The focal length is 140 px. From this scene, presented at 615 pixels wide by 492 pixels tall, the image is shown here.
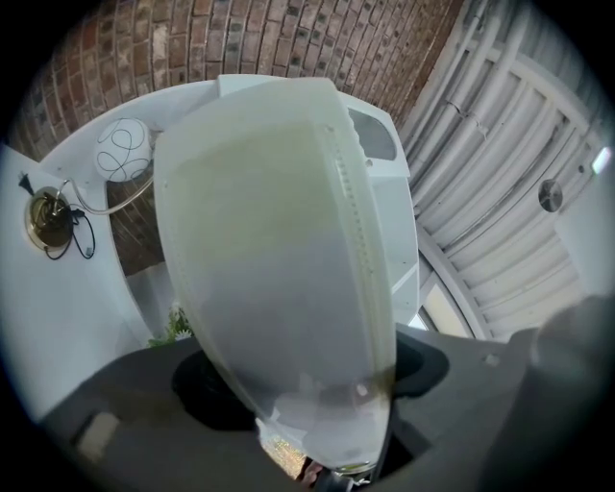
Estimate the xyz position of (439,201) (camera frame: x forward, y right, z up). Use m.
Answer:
(1.067, 1.226, 0.442)

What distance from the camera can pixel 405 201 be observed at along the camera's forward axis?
53.1cm

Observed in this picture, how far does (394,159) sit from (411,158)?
2.465ft

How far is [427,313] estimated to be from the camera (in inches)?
47.84

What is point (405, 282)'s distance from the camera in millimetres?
636

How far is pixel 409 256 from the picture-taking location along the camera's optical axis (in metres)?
0.59

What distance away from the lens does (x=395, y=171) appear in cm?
43.0

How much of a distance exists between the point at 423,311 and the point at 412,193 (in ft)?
3.93

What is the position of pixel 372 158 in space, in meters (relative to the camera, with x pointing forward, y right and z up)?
(0.362, 0.180, 0.261)

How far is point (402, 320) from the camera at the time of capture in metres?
0.61

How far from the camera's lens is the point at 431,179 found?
79.2cm

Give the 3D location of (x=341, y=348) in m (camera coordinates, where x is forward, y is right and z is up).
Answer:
(0.064, 0.016, -0.051)

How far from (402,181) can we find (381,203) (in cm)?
13.9

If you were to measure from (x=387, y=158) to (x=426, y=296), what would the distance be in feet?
3.74

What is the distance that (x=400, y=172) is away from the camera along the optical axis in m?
0.45

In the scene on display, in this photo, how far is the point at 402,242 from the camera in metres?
0.61
